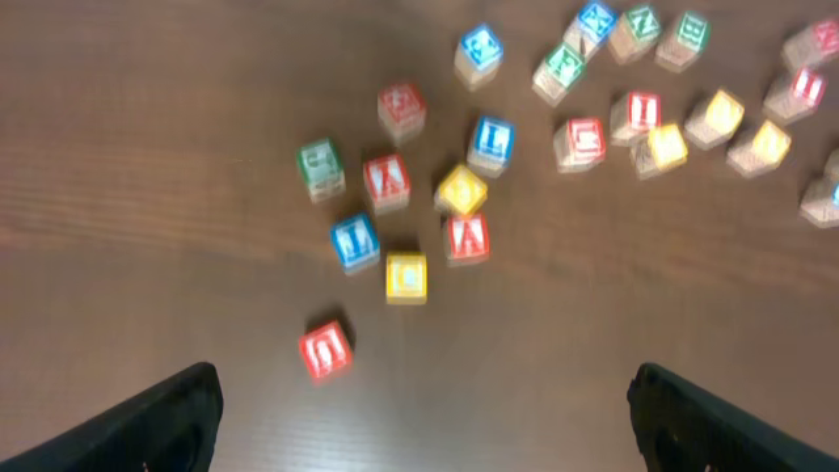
Question: How far are the gripper fingertips from the blue-lettered wooden cube at [354, 237]?
Options: 0.150 metres | 0.233 metres
Answer: 0.233 metres

